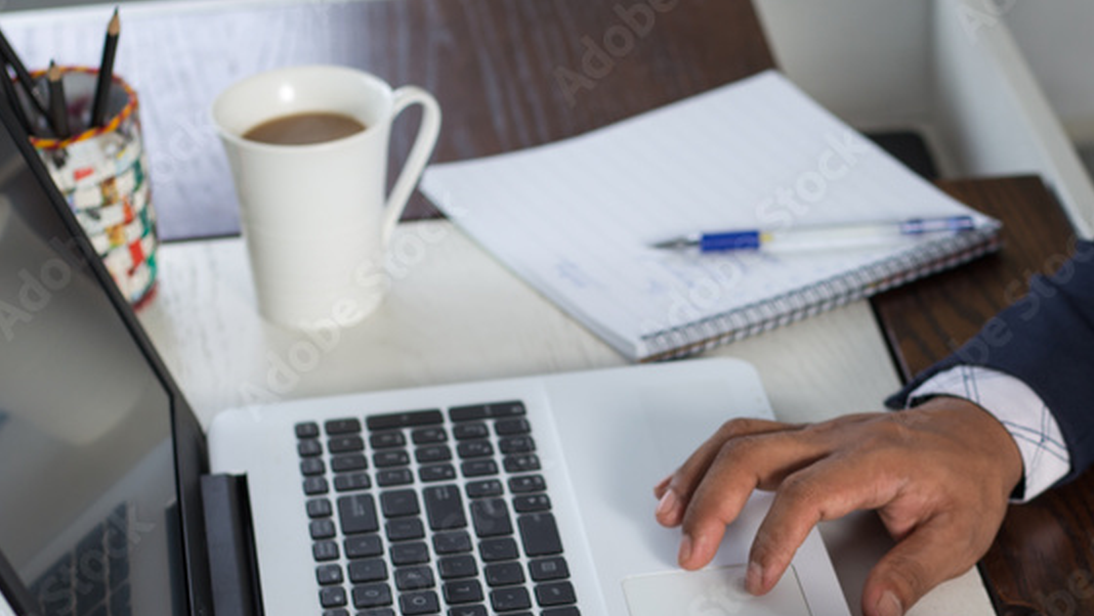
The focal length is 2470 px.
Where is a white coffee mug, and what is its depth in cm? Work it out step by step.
Position in the image: (319, 190)
Edge pixels: (315, 327), (323, 67)
Apparent span = √((323 - 315)² + (327 - 67)²) = 260 px
Real span ≈ 11.1 cm
Distance from the camera = focal length · real span / apparent span = 2470 · 11.1 / 260 = 105.5 cm
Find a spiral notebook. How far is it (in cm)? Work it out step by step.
Position in the image: (702, 190)
Edge pixels: (428, 198), (995, 221)
Apparent span = √((995 - 428)² + (221 - 198)²) = 567 px
Real span ≈ 26.3 cm
Distance from the camera = focal length · real span / apparent span = 2470 · 26.3 / 567 = 114.6 cm
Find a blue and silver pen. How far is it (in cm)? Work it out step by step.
Position in the image: (815, 237)
Edge pixels: (655, 245), (979, 225)
Apparent span = √((979 - 655)² + (245 - 225)²) = 325 px
Real span ≈ 14.7 cm
Distance from the camera = focal length · real span / apparent span = 2470 · 14.7 / 325 = 111.7 cm
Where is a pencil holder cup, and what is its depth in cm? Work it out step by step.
Position in the image: (106, 178)
Edge pixels: (75, 67), (141, 306)
Apparent span = √((141 - 75)² + (306 - 67)²) = 248 px
Real span ≈ 10.4 cm
Distance from the camera = focal length · real span / apparent span = 2470 · 10.4 / 248 = 103.6 cm
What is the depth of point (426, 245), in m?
1.130
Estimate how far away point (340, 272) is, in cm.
106.7
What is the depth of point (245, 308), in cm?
108.4
